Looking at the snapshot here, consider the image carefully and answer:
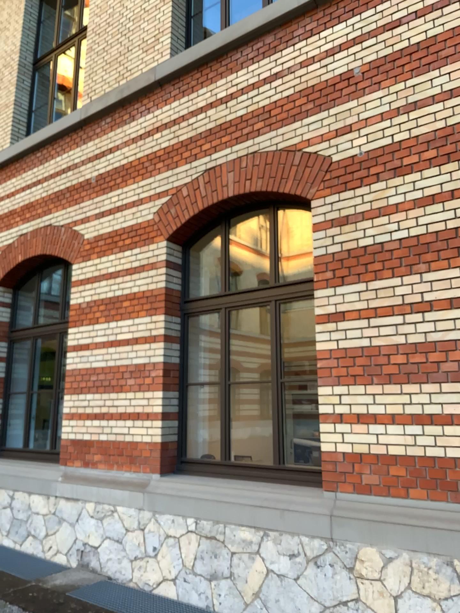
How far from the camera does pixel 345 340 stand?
398 centimetres

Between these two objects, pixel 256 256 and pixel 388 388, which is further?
pixel 256 256

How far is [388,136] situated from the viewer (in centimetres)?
403

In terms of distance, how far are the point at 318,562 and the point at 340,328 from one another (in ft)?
5.64

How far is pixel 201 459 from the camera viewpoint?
4836mm

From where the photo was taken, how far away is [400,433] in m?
3.60

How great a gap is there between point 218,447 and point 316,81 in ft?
11.4

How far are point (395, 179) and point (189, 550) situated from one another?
11.5 feet

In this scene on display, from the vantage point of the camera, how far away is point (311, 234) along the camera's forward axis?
4.30 meters

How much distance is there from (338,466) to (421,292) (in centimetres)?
144

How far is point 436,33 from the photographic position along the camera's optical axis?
12.8 ft

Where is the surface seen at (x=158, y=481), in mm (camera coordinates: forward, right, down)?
(4773, -662, 1694)

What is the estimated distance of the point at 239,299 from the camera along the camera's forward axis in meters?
4.89

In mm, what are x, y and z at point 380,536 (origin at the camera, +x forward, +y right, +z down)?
(3469, 1031, 1605)

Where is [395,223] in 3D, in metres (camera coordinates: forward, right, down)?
(3.88, 1.26, -0.59)

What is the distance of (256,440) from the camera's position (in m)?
4.66

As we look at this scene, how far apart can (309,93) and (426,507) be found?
3.52 metres

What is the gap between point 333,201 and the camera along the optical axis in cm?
424

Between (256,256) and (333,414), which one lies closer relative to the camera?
(333,414)

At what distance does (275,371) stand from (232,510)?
123cm

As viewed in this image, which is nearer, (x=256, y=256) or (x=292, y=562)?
(x=292, y=562)
